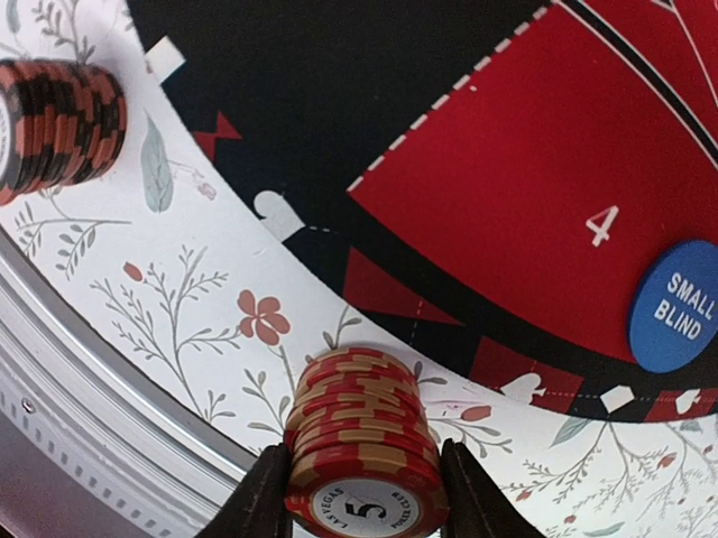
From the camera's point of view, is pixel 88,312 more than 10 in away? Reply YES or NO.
NO
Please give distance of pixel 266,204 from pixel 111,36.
Straight line: 3 in.
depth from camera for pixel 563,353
Pixel 563,353 sits about 4 in away.
